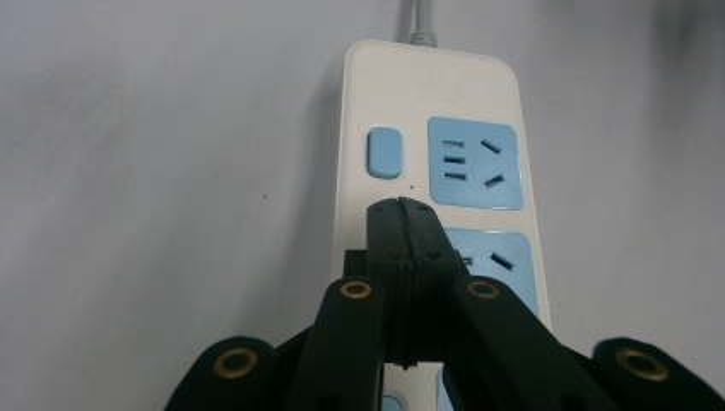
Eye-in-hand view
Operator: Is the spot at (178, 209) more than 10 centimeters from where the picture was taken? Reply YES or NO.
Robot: YES
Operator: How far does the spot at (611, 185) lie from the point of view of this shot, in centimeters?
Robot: ~17.3 centimeters
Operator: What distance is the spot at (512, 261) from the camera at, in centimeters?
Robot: ~12.3 centimeters
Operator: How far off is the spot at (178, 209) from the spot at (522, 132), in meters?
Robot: ~0.134 meters
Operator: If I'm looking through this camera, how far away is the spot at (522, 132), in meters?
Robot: ~0.140 meters
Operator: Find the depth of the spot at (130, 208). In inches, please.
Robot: ~5.5 inches
